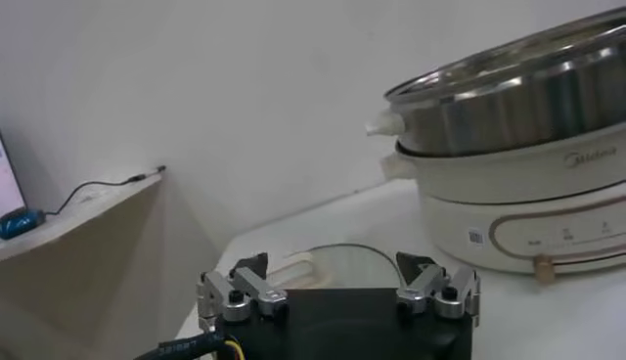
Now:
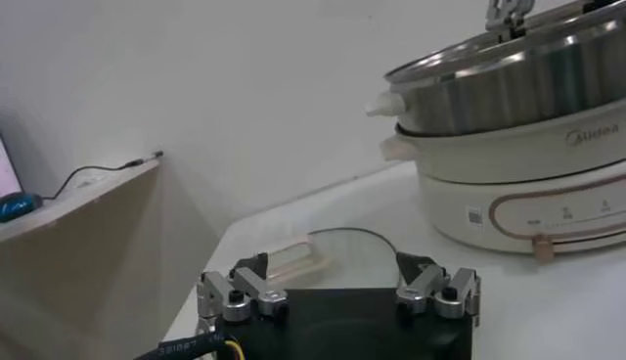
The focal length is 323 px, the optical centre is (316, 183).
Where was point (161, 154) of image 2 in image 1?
[164, 168]
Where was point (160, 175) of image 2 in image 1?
[163, 189]
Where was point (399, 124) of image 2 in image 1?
[399, 143]
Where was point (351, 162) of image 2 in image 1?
[352, 177]
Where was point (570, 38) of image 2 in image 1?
[567, 64]
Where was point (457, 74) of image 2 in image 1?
[456, 97]
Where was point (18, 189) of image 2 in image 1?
[21, 204]
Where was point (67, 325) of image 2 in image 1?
[67, 339]
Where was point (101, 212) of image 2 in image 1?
[103, 226]
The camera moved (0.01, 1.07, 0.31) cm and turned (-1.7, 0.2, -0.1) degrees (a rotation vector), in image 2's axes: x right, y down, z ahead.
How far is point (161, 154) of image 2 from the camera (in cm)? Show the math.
Same point in image 1: (164, 168)
Lens distortion: small
Without the rotation = (164, 168) rotated by (1.7, -0.2, 0.1) degrees = (162, 158)
Shift in y = 158 − 154 = 4 px, too small to triangulate
Estimated depth ≈ 76.4 cm
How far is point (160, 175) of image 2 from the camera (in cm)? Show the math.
Same point in image 1: (163, 189)
Lens distortion: small
Without the rotation = (163, 189) rotated by (1.7, -0.2, 0.1) degrees = (162, 179)
Shift in y = 179 − 175 = 4 px, too small to triangulate
Estimated depth ≈ 78.4 cm
